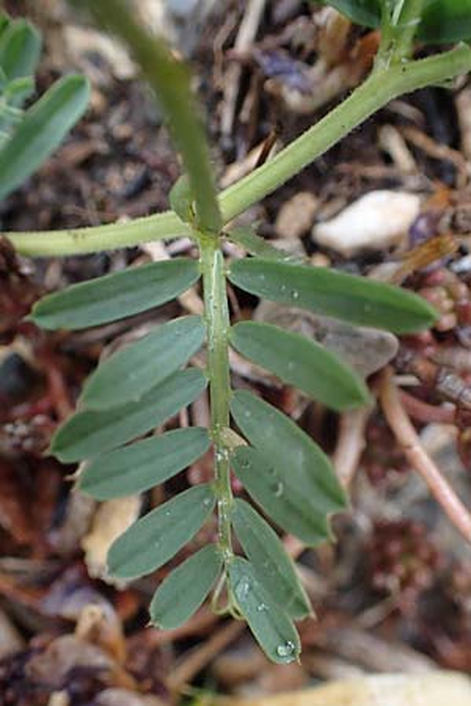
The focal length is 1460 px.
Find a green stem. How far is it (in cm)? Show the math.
Location: (217, 377)
Endpoints: (211, 239), (226, 559)
Span in pixels = √((226 − 211)² + (559 − 239)²) = 320 px
Actual span ≈ 2.3 cm
Distance = focal length × actual span ÷ span in pixels = 1460 × 2.3 ÷ 320 = 10.5 cm
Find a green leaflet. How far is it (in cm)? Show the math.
Location: (335, 294)
Endpoints: (231, 270), (435, 319)
Span in pixels = √((435 − 231)² + (319 − 270)²) = 210 px
Actual span ≈ 1.4 cm
Distance = focal length × actual span ÷ span in pixels = 1460 × 1.4 ÷ 210 = 9.7 cm
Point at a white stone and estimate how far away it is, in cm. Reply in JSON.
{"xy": [369, 223], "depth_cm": 12.8}
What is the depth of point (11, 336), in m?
0.129
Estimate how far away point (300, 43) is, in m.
0.130
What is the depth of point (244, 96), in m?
0.134
